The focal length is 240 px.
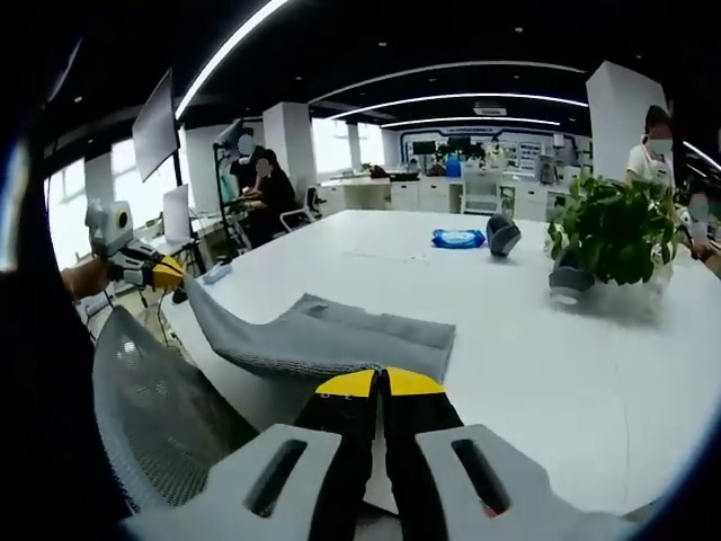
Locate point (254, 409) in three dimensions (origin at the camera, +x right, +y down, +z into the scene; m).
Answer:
(-0.172, 0.214, 0.264)

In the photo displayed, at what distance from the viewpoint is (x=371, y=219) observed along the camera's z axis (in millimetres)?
1197

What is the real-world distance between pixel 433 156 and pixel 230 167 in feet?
15.735

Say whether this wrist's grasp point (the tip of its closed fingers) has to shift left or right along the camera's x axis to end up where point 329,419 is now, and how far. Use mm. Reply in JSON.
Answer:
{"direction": "left", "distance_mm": 25}

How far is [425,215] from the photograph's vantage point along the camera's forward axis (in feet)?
3.792

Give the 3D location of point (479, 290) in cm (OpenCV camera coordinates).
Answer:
(24.0, 6.3, 49.9)

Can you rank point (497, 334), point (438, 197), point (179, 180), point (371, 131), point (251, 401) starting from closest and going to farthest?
point (251, 401) → point (497, 334) → point (179, 180) → point (438, 197) → point (371, 131)

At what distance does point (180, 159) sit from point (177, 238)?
3.971m

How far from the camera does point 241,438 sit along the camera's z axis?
21.8 centimetres

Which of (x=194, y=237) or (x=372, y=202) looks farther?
(x=372, y=202)

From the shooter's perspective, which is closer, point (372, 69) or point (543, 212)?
point (543, 212)

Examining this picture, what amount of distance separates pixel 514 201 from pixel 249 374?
2846 mm

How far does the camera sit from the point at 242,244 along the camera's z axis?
7.604 ft

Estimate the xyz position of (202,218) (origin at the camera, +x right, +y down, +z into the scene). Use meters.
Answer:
(-2.233, -0.579, 2.490)

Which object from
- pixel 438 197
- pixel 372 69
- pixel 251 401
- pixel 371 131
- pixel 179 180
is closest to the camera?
pixel 251 401

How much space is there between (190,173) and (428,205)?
430.3 cm

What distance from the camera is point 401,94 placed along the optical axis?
444.4 cm

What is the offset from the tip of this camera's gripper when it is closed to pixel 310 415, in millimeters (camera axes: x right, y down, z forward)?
(-32, -6, -64)

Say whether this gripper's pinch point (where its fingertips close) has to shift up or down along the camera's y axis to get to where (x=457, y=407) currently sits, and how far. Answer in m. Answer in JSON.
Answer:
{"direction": "down", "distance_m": 0.132}

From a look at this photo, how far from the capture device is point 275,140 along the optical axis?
12.905ft

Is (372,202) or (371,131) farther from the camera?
(371,131)

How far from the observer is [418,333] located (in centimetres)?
38.7

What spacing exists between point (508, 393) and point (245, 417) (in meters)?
0.370

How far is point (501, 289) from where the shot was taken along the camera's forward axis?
0.489 m

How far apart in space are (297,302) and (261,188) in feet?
6.506

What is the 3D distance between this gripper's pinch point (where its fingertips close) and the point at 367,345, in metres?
0.255

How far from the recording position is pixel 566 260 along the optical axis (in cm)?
45.7
